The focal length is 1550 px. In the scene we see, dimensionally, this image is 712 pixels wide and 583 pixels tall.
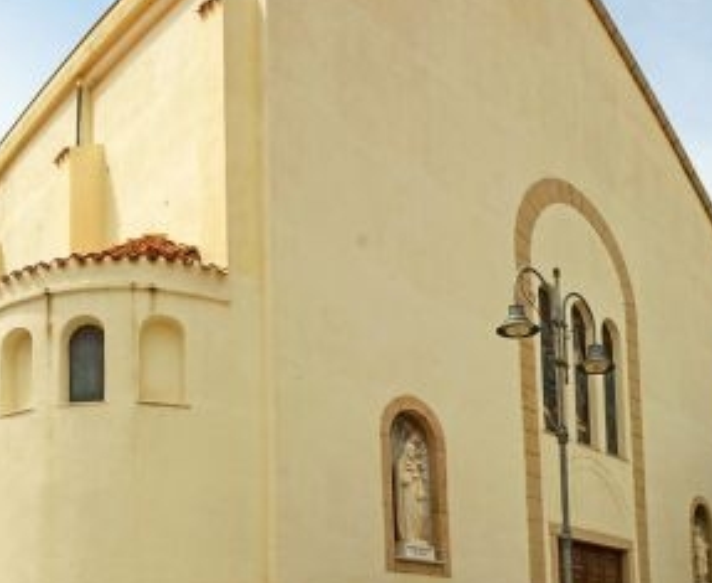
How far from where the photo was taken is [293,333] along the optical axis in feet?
67.2

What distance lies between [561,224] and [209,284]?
9391 millimetres

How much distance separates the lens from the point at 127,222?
24.2 m

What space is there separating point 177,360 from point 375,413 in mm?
3110

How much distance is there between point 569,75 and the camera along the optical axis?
28.9 meters

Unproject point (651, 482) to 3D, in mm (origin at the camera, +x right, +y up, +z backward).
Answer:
(5580, -3605, -29420)

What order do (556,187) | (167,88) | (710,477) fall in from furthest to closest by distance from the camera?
1. (710,477)
2. (556,187)
3. (167,88)

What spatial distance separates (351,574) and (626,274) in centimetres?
1164

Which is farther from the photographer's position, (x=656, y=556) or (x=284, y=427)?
(x=656, y=556)

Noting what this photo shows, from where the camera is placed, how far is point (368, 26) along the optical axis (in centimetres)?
2302

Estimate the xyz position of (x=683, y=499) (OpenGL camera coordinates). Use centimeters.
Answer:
(654, -416, -3110)

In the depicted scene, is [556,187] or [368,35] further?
[556,187]

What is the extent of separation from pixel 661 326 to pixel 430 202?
9.70 meters

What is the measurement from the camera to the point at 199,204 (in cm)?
2170

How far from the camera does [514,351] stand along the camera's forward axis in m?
24.6

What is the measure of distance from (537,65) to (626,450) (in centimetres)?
726

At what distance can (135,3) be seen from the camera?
24.4 metres

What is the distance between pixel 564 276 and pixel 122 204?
7921mm

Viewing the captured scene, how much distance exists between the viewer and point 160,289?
64.9 feet

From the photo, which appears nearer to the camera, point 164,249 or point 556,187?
point 164,249

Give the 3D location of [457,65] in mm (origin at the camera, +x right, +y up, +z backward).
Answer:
(1649, 3664, -25033)

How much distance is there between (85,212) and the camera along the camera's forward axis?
2530 centimetres

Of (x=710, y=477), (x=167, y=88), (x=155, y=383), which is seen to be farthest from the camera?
(x=710, y=477)
